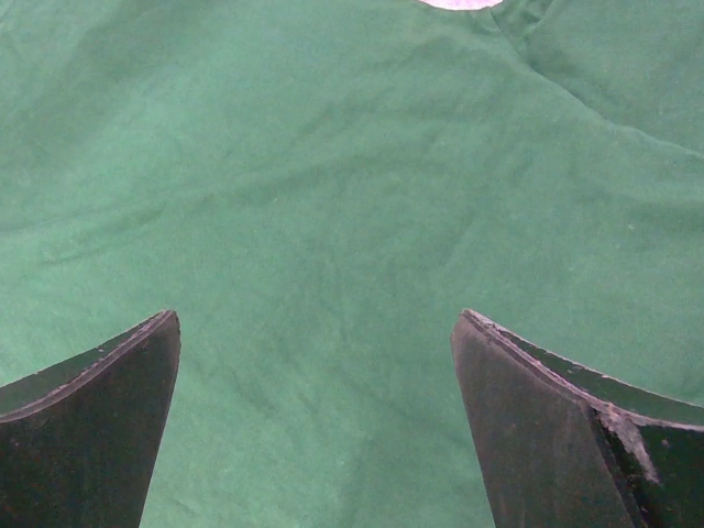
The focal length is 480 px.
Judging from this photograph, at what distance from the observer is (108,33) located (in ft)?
1.127

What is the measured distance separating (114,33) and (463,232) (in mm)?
294

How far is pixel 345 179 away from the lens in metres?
0.289

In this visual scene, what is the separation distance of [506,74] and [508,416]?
240 millimetres

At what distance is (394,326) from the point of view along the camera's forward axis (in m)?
0.261

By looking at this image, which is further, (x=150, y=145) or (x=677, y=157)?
(x=150, y=145)

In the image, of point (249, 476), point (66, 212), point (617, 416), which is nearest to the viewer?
point (617, 416)

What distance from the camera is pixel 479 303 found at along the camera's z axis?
0.260 metres

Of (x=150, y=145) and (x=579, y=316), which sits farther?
(x=150, y=145)

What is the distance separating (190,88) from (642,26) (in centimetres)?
27.6

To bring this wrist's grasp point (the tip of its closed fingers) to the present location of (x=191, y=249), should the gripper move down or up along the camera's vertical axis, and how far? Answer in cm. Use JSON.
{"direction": "up", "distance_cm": 2.6}

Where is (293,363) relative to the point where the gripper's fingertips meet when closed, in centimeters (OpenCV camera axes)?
(-2.1, 3.8, 11.2)

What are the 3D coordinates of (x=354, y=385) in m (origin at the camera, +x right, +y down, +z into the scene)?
(0.001, 0.065, 0.255)

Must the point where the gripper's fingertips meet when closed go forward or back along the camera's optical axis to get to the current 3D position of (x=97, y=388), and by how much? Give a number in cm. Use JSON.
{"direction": "back", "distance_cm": 5.9}

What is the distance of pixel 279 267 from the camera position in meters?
0.278

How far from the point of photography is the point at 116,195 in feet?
0.997

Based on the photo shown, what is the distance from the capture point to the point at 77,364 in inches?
3.70

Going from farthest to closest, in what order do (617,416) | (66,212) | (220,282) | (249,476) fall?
(66,212)
(220,282)
(249,476)
(617,416)

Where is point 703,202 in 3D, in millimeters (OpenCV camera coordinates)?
(183, -32, 260)

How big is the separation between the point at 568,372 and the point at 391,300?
170mm

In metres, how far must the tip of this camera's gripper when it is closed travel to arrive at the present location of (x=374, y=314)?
0.118

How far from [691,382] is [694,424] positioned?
213mm

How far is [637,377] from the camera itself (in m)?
0.240

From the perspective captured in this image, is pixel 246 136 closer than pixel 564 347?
No

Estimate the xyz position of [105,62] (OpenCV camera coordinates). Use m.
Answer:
(-0.182, -0.148, 0.336)

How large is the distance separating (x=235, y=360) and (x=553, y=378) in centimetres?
20.5

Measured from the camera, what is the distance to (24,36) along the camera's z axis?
0.353 meters
